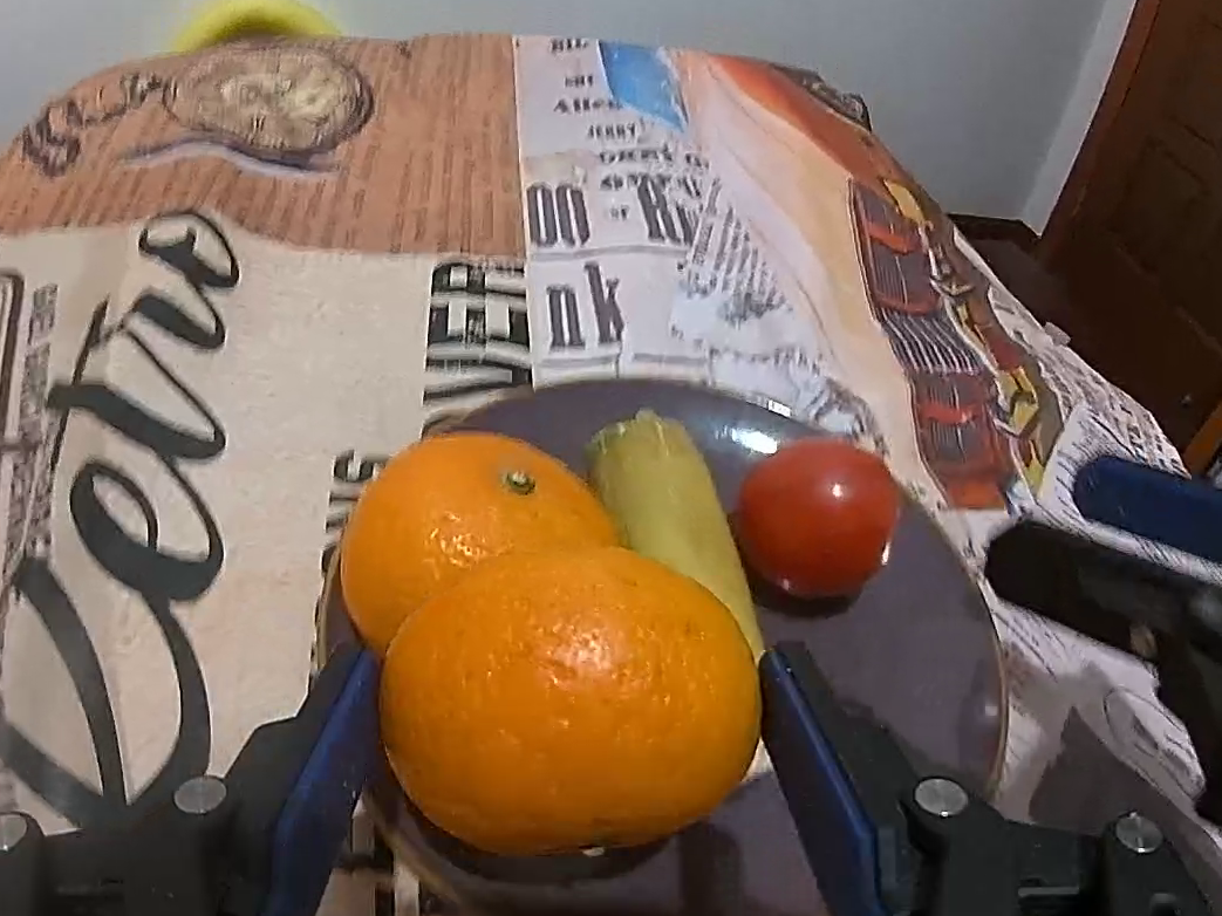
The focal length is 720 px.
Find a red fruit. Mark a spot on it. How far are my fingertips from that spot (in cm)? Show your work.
Where the fingertips would meet: at (573, 655), depth ≈ 13.1 cm
Red fruit: at (817, 513), depth ≈ 18.8 cm
Ahead = object depth - fingertip depth = 18.8 - 13.1 = 5.7 cm
Right of the fingertips ≈ 6.6 cm
Down from the fingertips ≈ -2.2 cm
Total distance = √(ahead² + right² + down²) = √(5.7² + 6.6² + (-2.2)²) = 9.0 cm
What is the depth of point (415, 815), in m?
0.143
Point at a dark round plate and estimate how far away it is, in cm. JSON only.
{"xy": [719, 900], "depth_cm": 14.4}
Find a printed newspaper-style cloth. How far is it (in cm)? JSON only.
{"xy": [22, 551], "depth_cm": 17.0}
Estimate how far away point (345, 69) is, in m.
0.400
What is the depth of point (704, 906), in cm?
14.2
